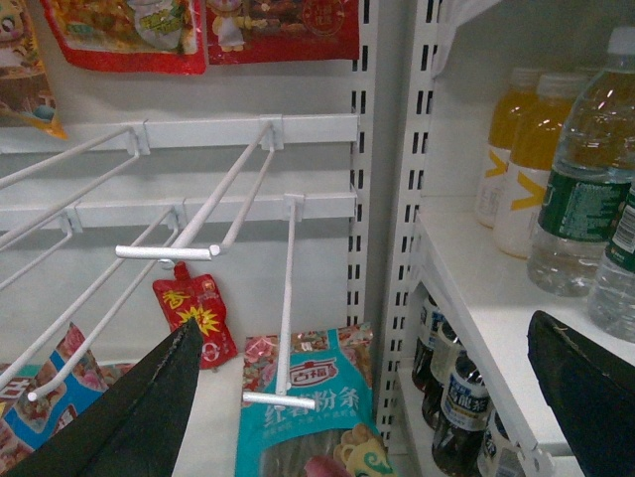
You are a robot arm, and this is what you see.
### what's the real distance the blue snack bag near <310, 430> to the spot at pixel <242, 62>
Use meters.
I'd say 0.418 meters.

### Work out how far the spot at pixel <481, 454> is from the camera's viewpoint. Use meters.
The spot at pixel <481, 454> sits about 0.435 meters away.

